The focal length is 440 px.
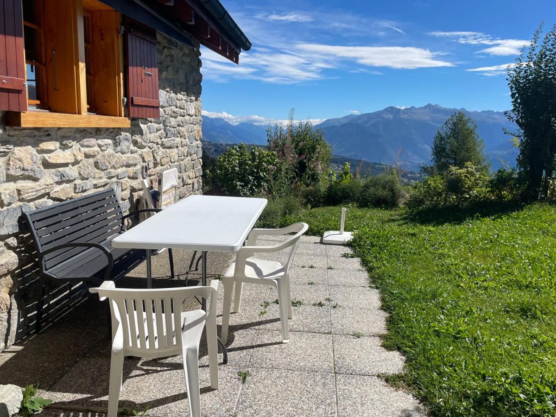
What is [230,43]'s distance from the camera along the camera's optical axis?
742 cm

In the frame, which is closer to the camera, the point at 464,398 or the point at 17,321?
the point at 464,398

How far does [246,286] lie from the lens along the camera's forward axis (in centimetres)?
446

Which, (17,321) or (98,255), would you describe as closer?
(17,321)

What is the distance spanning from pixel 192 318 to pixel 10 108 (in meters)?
1.79

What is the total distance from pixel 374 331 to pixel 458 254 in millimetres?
2630

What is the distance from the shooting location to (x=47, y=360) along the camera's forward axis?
2.87 meters

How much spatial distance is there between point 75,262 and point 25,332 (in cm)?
59

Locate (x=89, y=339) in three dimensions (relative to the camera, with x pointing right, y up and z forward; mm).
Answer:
(-1359, -943, 3177)

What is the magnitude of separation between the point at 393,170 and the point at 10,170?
29.1 ft

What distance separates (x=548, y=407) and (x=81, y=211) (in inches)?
141

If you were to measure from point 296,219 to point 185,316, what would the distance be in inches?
193

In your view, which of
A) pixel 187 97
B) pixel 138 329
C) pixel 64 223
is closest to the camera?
pixel 138 329

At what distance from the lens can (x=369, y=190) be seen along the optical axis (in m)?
9.68

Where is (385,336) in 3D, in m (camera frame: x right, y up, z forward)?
(0.82, -0.98, 3.34)

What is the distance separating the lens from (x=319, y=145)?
11.3 meters

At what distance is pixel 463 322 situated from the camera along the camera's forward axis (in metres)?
3.51

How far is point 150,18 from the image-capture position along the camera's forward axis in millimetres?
4840

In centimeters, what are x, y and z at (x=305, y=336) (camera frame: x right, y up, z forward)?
(21, -98, 334)

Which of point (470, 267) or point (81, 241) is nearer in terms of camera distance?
point (81, 241)

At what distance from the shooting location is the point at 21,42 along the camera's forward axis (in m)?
2.92

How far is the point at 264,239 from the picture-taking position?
251 inches

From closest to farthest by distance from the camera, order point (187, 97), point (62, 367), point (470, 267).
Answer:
1. point (62, 367)
2. point (470, 267)
3. point (187, 97)
